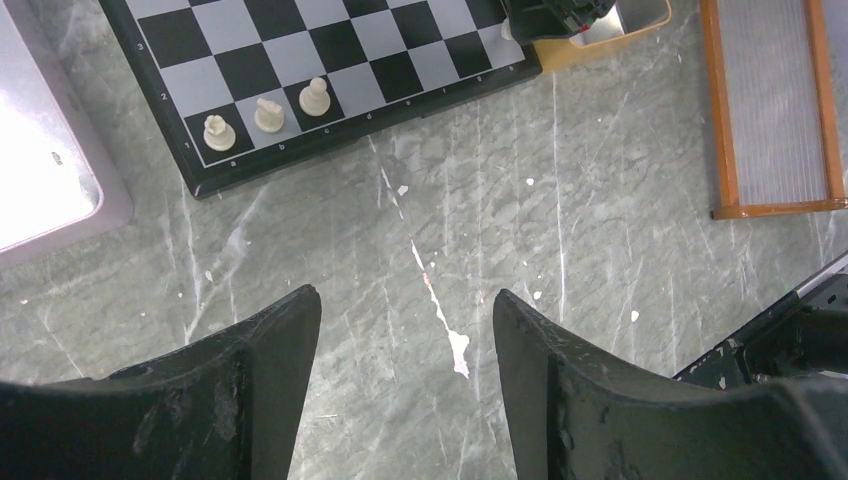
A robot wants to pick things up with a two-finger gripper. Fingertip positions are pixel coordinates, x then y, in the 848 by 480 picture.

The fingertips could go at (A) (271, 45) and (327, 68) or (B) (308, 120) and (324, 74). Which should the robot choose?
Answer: B

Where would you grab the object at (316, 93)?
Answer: [[310, 118], [319, 75]]

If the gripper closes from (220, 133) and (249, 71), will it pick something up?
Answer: No

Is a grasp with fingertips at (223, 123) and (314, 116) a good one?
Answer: No

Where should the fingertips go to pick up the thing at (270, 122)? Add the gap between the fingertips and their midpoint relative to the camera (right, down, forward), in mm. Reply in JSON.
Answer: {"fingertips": [[258, 137], [281, 99]], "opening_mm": 29, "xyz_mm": [-97, -78, 272]}

